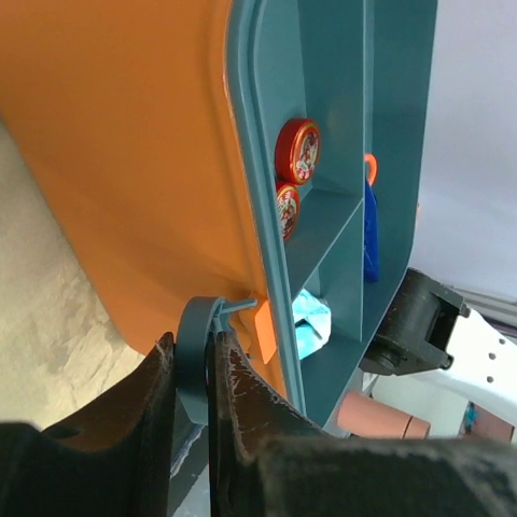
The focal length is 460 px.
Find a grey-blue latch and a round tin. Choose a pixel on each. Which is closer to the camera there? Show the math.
Grey-blue latch: pixel (208, 311), depth: about 13.7 cm
Round tin: pixel (301, 139), depth: about 19.2 cm
Comparison: 13.7 < 19.2
Closer to the camera: grey-blue latch
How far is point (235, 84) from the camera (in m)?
0.11
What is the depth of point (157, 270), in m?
0.19
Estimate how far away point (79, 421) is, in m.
0.08
